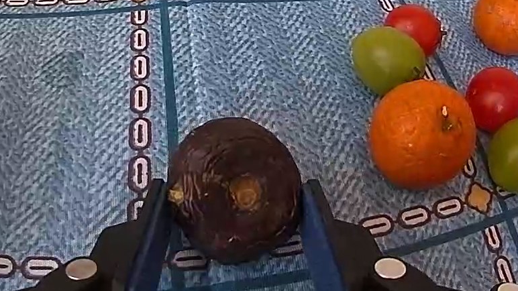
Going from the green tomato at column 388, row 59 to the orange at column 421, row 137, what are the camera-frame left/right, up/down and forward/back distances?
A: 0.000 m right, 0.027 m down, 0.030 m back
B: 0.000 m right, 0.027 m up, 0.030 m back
A
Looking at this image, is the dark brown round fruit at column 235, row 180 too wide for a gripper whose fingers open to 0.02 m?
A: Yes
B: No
A
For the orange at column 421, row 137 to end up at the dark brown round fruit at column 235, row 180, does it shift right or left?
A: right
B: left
B
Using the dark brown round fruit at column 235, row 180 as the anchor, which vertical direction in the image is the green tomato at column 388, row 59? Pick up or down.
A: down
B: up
B
